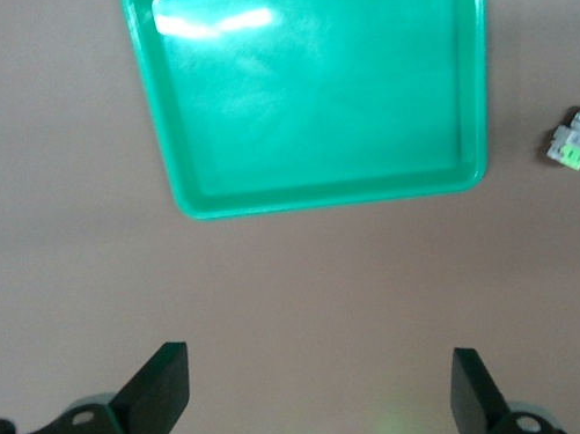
### Need depth of the green tray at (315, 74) from the camera. I need it in inches. Roughly is fine.
18 in.

### Where is the green tray left-right relative to the gripper fingers, and how far? I need it in inches. Roughly is fine.
Left 1 in.

### In camera terms, does the TCP go up or down to point at the green tray?
Up.

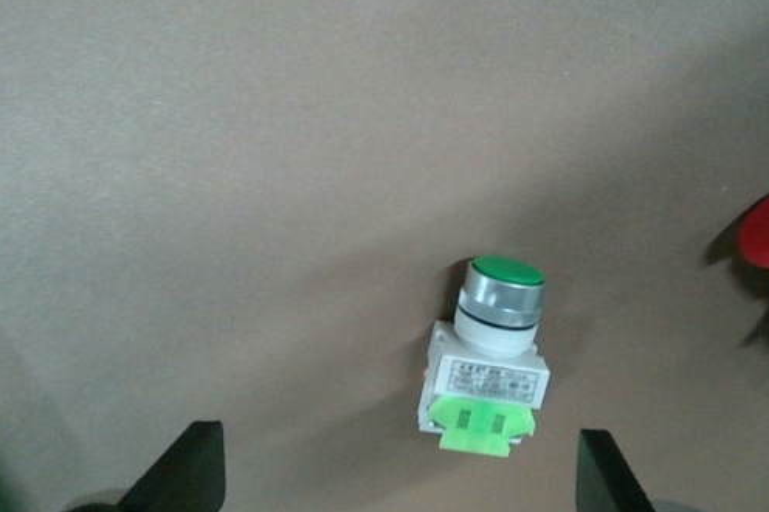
### Need depth of the green button at (504, 269) from the camera. I need it in inches. Roughly is fine.
8 in.

### In camera terms, does the TCP go up or down to point at the green button at (504, 269)?
Up.

